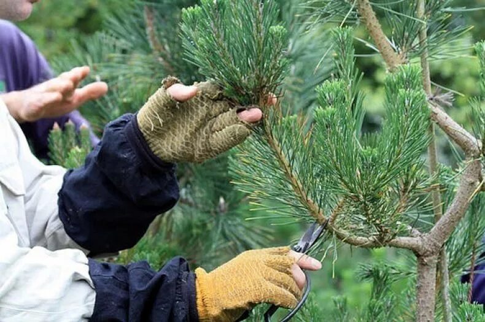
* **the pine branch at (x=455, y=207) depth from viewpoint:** 1.76 meters
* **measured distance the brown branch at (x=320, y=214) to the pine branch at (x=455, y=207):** 0.20 meters
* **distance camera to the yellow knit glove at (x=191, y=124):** 1.77 meters
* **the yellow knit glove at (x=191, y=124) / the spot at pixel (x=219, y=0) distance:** 0.21 meters
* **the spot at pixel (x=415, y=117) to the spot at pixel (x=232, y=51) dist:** 0.27 meters
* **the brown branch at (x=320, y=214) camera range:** 1.73 meters
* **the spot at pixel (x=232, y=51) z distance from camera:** 1.67 meters
